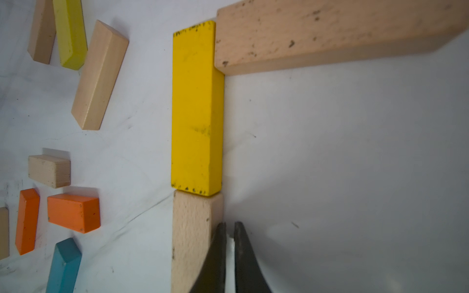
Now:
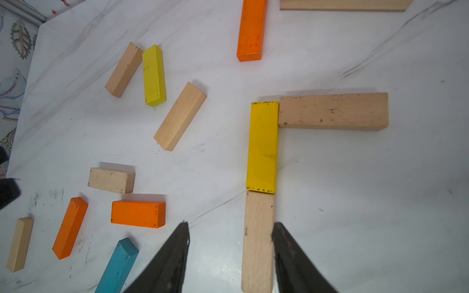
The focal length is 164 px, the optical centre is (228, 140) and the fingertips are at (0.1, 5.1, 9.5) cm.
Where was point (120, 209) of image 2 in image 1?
[53, 206]
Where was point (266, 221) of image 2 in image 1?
[200, 243]
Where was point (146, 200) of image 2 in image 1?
[81, 195]
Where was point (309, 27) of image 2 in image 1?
out of view
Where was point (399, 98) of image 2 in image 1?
out of view
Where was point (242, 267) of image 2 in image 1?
out of view
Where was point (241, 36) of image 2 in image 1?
out of view
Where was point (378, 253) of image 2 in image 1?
out of view
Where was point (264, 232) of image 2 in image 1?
[197, 260]
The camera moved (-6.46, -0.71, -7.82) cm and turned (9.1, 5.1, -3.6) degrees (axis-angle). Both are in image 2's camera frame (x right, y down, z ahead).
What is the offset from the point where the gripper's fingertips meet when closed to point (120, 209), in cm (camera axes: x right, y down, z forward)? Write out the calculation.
Same point in image 1: (53, 206)
Lens distortion: small
With the camera's turn undone = (53, 206) rotated by (-9.1, -5.1, 3.6) degrees = (-5, 234)
Parallax in x = -5 - 120 = -125 px
Pixels from centre = -5 - 228 = -233 px
Depth = (focal length * move right - pixels from centre * move ahead) / parallax = (164 * (-6.46) - (-233) * (-7.82)) / (-125) = (-1059.44 - 1822.06) / (-125) = -2881.5 / (-125) = 23.1 cm
Right of the camera ≈ -15.3 cm
Down from the camera ≈ 9.0 cm
From the fingertips = (right, down, depth) - fingertips = (-15.3, 9.0, 23.1) - (0.1, 5.1, 9.5) = (-15.4, 3.9, 13.6) cm
Would closing now pinch that exact spot? no
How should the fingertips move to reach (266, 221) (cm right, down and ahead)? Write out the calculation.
Same point in image 1: (200, 243)
Lens distortion: small
With the camera's turn undone = (200, 243) rotated by (-9.1, -5.1, 3.6) degrees = (172, 284)
Parallax in x = 172 - 266 = -94 px
Pixels from centre = 172 - 228 = -56 px
Depth = (focal length * move right - pixels from centre * move ahead) / parallax = (164 * (-6.46) - (-56) * (-7.82)) / (-94) = (-1059.44 - 437.92) / (-94) = -1497.36 / (-94) = 15.9 cm
Right of the camera ≈ 3.7 cm
Down from the camera ≈ 7.4 cm
From the fingertips = (right, down, depth) - fingertips = (3.7, 7.4, 15.9) - (0.1, 5.1, 9.5) = (3.6, 2.3, 6.4) cm
Would closing now pinch that exact spot? no
